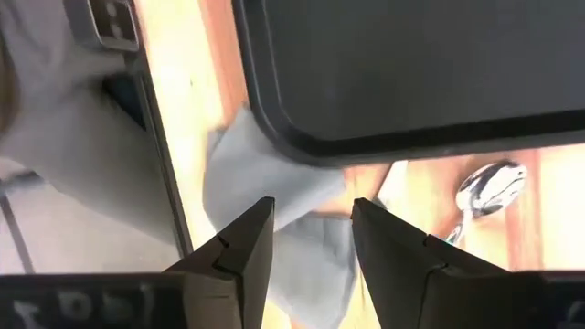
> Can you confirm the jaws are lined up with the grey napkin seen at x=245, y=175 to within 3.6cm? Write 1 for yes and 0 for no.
0
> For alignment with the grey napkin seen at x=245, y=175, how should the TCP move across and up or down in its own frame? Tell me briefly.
Shift 5.5cm left and 5.8cm down.
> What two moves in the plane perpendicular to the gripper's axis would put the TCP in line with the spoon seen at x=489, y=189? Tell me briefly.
Move the gripper 15.3cm right and 5.0cm down.
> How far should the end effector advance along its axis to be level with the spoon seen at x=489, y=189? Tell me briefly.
Roughly 12.5cm ahead of the tips.
